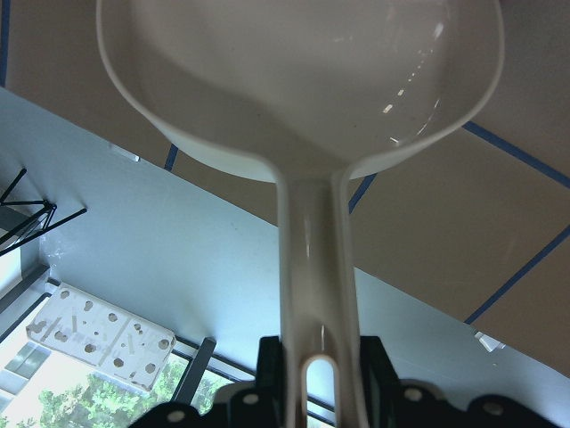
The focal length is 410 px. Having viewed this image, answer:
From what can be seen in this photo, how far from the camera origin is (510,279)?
54.4 centimetres

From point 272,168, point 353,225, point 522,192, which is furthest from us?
point 353,225

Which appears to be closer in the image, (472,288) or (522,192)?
(522,192)

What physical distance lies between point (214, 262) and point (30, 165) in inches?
29.83

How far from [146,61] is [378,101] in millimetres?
132

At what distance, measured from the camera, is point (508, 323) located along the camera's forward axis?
581 mm

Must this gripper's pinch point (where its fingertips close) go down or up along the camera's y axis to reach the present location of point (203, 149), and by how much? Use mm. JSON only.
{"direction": "up", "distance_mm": 84}

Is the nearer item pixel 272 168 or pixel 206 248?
pixel 272 168

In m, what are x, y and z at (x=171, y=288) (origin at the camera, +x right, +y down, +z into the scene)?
(-0.478, 0.300, 1.702)

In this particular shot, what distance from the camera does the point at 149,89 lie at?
0.222m

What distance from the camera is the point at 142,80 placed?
22.0 centimetres

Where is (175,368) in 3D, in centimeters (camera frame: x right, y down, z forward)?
(-50.6, 69.4, 187.4)

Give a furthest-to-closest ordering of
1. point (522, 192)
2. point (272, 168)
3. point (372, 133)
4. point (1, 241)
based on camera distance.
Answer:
point (1, 241) > point (522, 192) > point (372, 133) > point (272, 168)

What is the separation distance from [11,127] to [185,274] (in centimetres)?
80.3

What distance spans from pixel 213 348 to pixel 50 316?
27.92 inches

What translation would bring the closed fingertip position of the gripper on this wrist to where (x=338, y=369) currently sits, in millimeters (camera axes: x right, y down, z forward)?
(5, -6, -22)

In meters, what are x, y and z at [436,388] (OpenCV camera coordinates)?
(0.043, 0.050, 0.119)

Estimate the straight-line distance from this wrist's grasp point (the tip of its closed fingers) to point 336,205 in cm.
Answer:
6.2

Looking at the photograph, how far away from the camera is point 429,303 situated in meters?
0.592

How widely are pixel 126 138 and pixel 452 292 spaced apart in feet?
1.597

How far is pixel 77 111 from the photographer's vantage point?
1.747 ft

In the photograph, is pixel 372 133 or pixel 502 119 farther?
pixel 502 119

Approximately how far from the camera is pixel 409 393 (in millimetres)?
112

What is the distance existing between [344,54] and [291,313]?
16.0cm

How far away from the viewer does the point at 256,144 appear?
0.791 feet

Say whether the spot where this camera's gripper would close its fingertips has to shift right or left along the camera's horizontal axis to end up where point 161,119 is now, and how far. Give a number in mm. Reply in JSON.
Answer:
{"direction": "left", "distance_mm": 63}

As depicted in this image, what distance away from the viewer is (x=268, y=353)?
141mm
